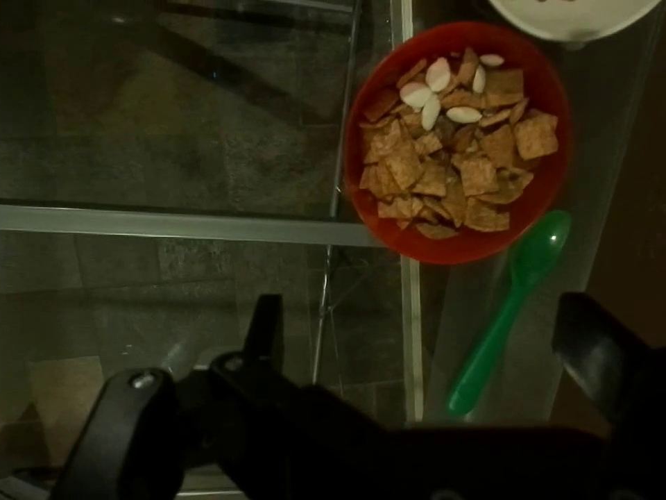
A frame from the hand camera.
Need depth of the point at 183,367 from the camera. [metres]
Estimated at 1.175 m.
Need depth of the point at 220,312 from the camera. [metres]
Estimated at 1.145 m.
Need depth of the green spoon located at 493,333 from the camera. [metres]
Estimated at 0.368 m.
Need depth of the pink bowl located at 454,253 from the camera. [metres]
Estimated at 0.278 m.
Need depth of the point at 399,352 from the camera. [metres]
Estimated at 1.243 m.
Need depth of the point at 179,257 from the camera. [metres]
Estimated at 1.086 m.
